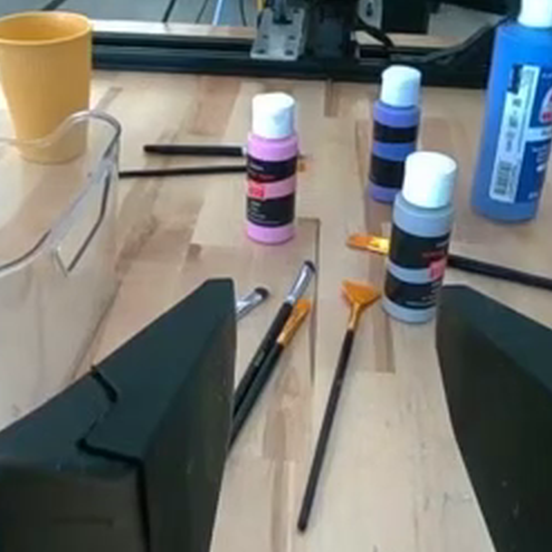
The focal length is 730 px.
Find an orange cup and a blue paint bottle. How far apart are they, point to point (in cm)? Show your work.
Orange cup: pixel (39, 41), depth ≈ 56.8 cm
Blue paint bottle: pixel (530, 41), depth ≈ 44.8 cm
Gap in the image plane ≈ 34.4 cm
Depth gap = 56.8 - 44.8 = 12.0 cm
Straight-line distance = √(gap in the image plane² + depth gap²) = √(34.4² + 12.0²) = 36.4 cm
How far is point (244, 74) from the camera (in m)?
0.721
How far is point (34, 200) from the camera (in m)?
0.473
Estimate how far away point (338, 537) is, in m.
0.301
